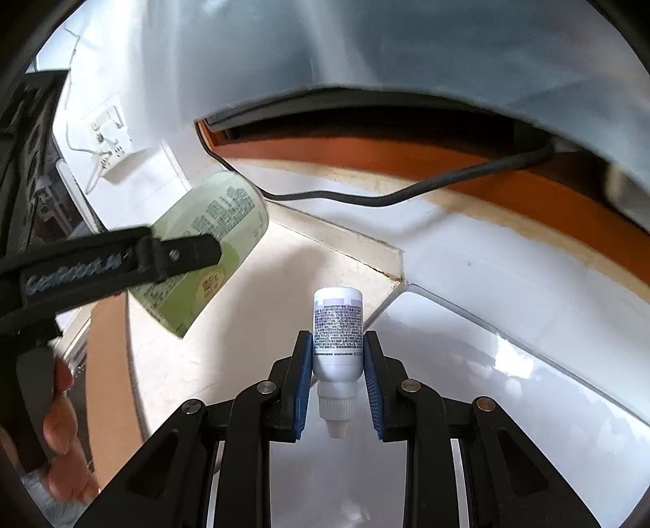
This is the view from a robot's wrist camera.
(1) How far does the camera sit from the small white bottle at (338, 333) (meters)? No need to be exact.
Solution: 0.11 m.
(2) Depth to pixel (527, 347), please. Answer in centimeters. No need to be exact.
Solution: 16 cm.
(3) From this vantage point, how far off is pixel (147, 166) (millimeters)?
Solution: 479 mm.
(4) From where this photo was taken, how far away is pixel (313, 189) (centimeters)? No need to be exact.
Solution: 27 cm.
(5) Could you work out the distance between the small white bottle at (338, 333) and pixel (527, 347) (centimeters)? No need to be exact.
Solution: 18 cm.
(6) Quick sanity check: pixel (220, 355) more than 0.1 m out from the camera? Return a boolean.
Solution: True
